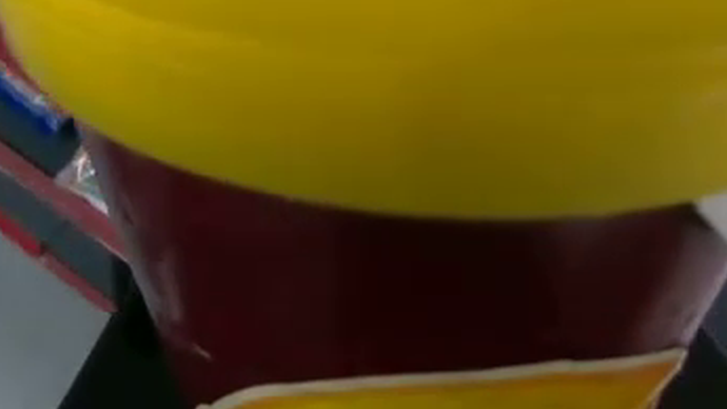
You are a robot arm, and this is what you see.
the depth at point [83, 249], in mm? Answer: 1189 millimeters
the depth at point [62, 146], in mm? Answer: 817 millimeters
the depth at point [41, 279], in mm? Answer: 1247 millimeters
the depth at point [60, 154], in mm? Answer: 813 millimeters
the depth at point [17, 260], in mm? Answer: 1266 millimeters
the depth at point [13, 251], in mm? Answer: 1272 millimeters
